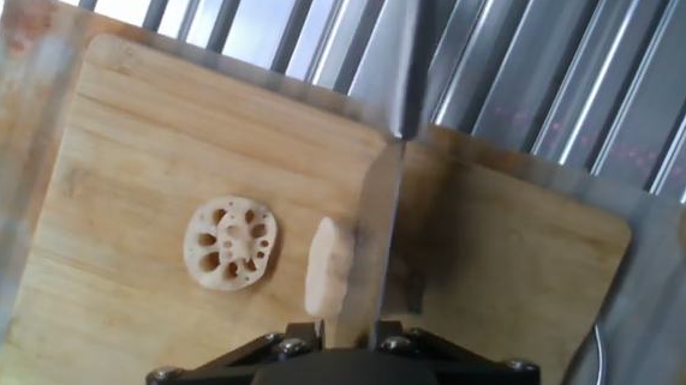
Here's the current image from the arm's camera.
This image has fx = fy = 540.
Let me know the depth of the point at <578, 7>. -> Estimated at 32.2 centimeters.
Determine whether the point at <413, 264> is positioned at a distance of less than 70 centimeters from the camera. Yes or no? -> Yes.
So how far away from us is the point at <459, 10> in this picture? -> It's roughly 32.5 centimeters from the lens.
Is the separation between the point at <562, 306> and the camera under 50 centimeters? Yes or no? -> Yes.
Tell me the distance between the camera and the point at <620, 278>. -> The depth is 34.1 centimeters.
